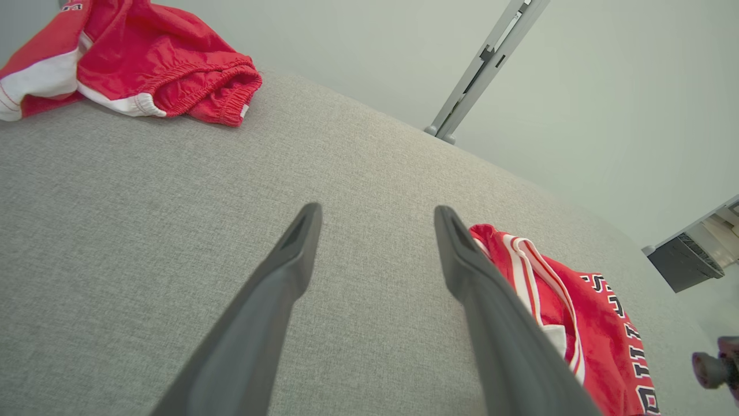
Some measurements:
Which lies at a shorter distance from the camera: point (422, 284) or point (572, 167)? Answer in a sentence.
=> Of the two, point (422, 284) and point (572, 167), the one nearest the camera is point (422, 284).
distance point (572, 167) and point (292, 264)
(in meters) Answer in a sentence.
=> Taking depth into account, point (572, 167) and point (292, 264) are 1.120 metres apart.
How far away from the viewer does point (173, 296) sit? (in meters) Answer in a sentence.
=> Point (173, 296) has a depth from the camera of 0.182 metres.
Is point (73, 41) or is point (657, 36) the farther one from the camera? Answer in a sentence.
=> Between point (73, 41) and point (657, 36), the object deeper in the scene is point (657, 36).
Which lies at the greater depth: point (292, 264) or point (444, 196)? Answer in a sentence.
=> For point (292, 264) versus point (444, 196), the deeper object is point (444, 196).
